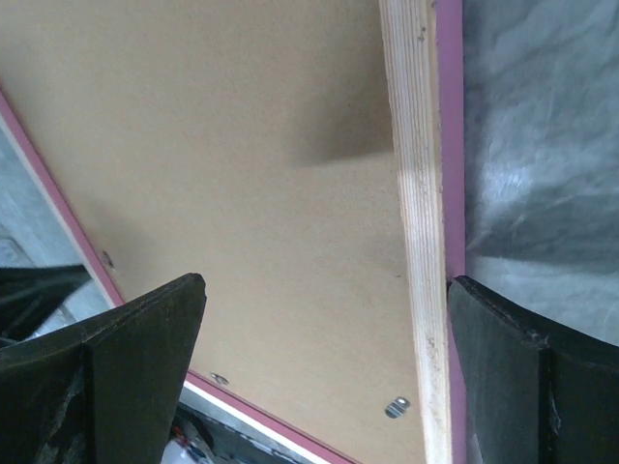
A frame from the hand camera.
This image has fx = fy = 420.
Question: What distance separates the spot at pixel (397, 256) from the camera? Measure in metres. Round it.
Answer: ~0.17 metres

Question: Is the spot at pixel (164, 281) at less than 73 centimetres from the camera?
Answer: Yep

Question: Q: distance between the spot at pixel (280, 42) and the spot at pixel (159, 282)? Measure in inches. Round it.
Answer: ~10 inches

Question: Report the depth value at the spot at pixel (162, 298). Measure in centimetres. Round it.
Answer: ~12 centimetres

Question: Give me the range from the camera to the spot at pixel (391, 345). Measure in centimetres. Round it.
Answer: ~21 centimetres

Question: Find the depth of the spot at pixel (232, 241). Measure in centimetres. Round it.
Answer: ~24 centimetres

